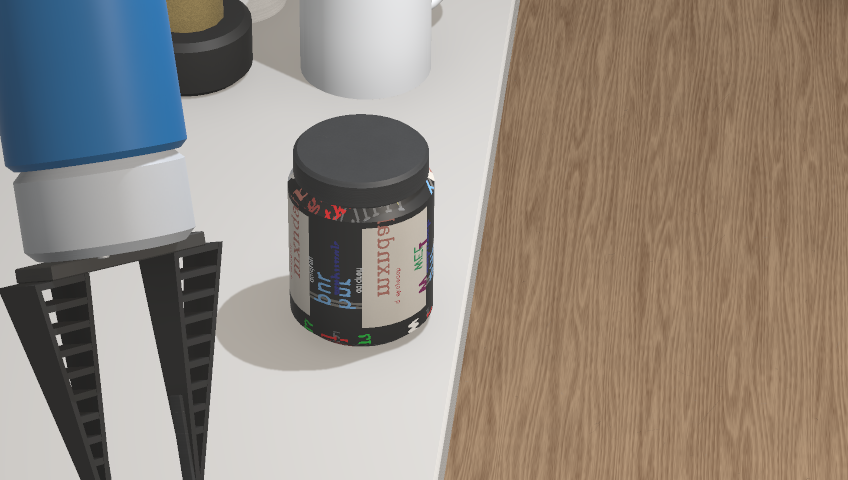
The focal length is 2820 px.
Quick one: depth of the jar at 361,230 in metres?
1.37 metres
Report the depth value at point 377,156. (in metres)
1.38 metres
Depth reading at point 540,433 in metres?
2.34 metres
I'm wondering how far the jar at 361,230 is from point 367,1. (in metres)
0.24 metres
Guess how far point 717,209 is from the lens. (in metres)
2.62 metres
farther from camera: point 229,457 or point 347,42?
point 347,42
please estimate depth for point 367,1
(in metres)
1.58 metres
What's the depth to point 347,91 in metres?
1.61 metres
